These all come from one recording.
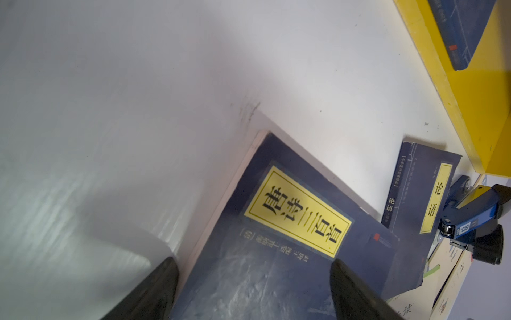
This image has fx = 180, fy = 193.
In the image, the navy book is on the right.
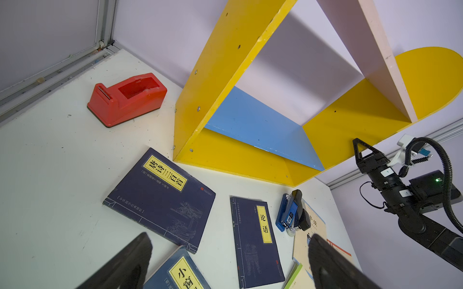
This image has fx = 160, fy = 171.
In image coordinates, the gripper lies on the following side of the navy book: right.
